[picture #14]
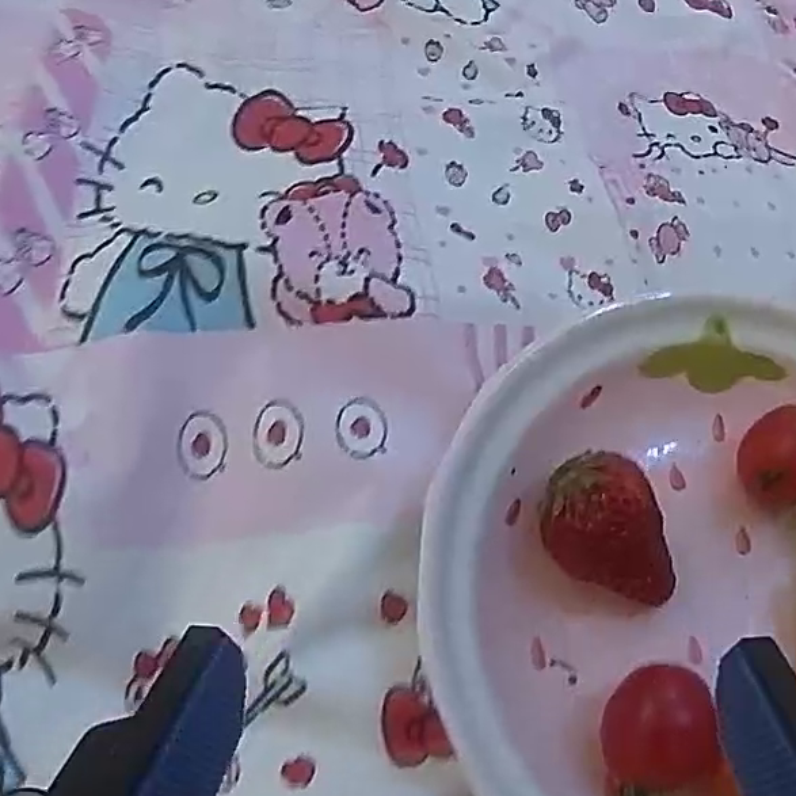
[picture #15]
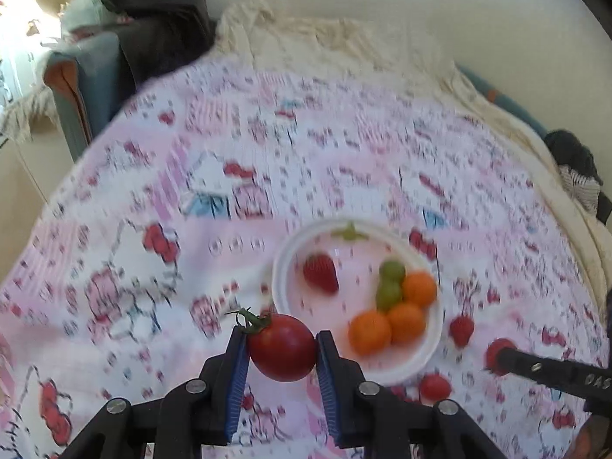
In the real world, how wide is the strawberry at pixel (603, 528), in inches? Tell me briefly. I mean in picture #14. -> About 1.3 in, judging by the image.
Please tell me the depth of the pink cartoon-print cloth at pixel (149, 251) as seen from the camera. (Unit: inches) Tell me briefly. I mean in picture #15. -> The depth is 9.6 in.
